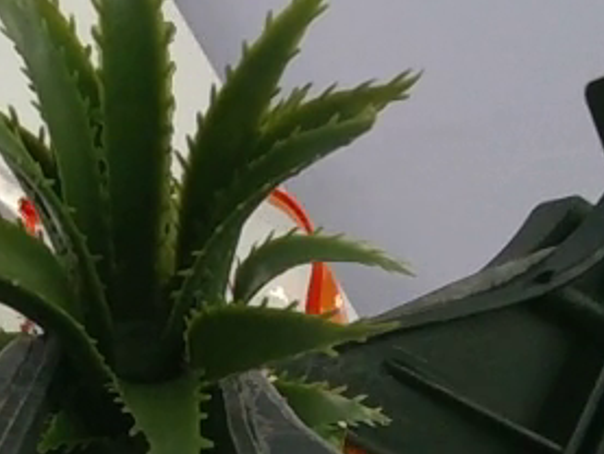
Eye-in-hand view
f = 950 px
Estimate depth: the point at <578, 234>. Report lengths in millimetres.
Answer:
Somewhere near 275mm.
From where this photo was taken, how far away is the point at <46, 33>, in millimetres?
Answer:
Maybe 117mm.
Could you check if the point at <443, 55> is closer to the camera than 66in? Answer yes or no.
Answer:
Yes
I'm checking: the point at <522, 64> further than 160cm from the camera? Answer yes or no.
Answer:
No
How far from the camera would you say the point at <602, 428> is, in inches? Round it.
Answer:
10in.
